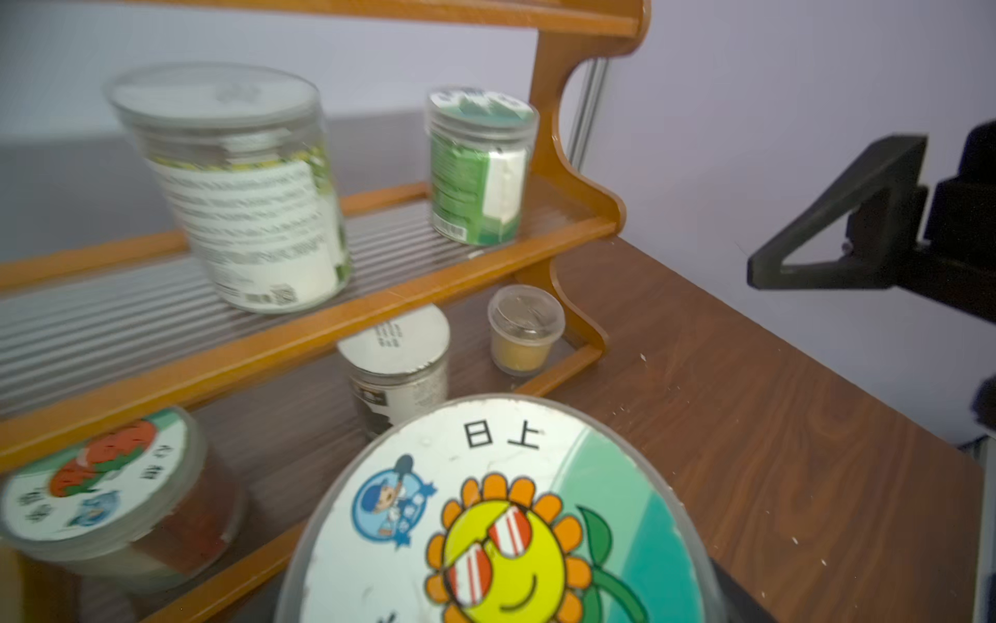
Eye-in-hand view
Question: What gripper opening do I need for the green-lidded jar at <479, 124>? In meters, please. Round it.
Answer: 0.07 m

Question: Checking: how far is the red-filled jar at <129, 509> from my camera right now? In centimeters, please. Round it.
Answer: 18 cm

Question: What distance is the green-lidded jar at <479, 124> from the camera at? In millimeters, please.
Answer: 233 mm

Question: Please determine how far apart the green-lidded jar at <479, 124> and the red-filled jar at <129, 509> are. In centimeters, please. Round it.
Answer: 28 cm

